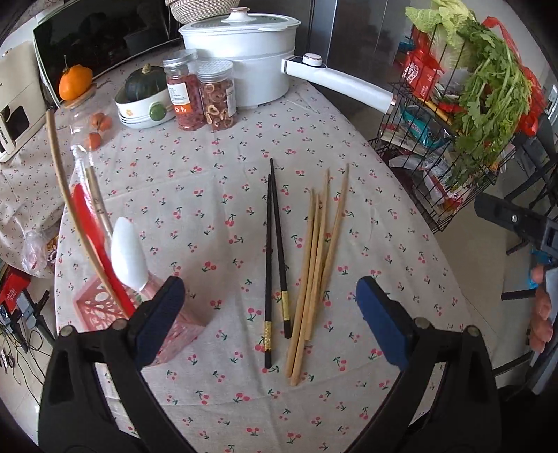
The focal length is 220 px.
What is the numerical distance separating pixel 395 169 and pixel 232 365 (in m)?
0.524

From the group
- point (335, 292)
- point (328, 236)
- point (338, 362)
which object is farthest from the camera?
point (328, 236)

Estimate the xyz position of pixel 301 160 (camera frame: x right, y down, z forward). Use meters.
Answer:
(0.050, -0.092, 0.323)

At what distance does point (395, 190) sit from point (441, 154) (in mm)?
186

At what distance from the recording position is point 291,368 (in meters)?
0.177

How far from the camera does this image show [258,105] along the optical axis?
1.289 ft

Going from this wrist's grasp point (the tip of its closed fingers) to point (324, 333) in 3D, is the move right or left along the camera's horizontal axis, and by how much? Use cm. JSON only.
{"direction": "right", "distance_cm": 5.9}

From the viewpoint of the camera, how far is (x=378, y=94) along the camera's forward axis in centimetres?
27.3

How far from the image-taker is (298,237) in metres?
0.259

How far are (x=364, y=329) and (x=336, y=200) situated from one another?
17.3 centimetres

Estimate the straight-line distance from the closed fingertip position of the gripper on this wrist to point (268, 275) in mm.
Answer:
103

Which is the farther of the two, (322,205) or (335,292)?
(322,205)

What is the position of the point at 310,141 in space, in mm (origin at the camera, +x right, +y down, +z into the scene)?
(69, -132, 345)

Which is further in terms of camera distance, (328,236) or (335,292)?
(328,236)

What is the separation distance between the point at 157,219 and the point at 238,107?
0.898 ft

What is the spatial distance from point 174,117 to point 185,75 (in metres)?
0.130

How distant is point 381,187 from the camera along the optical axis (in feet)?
0.984

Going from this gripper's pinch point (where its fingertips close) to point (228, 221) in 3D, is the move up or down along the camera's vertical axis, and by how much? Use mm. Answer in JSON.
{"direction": "up", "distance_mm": 33}

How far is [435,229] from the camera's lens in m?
0.396

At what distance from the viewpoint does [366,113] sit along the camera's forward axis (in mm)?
920

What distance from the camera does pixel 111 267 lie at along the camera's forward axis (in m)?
0.126

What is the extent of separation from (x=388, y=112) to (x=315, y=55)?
0.160m

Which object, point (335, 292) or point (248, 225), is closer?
point (335, 292)

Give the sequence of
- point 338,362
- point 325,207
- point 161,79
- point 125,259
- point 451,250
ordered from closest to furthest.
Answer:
point 125,259, point 338,362, point 325,207, point 161,79, point 451,250

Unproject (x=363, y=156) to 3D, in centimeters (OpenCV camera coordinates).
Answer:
(16.0, -10.6, 33.0)

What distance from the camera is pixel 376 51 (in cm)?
61.4

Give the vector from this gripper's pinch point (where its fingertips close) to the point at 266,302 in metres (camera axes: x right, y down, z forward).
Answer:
(-0.003, 0.053, 0.083)
